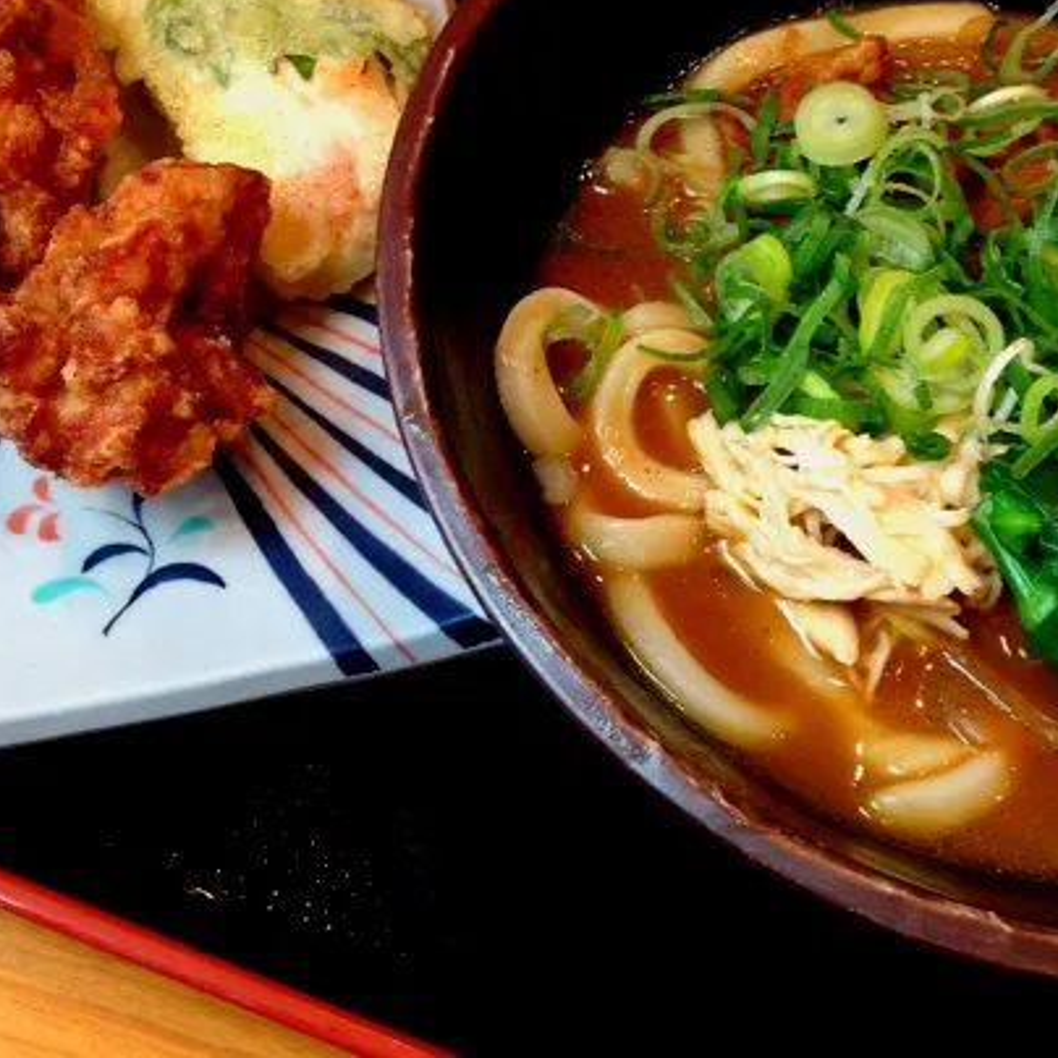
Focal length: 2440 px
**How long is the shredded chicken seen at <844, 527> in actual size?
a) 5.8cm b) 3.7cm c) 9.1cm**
a) 5.8cm

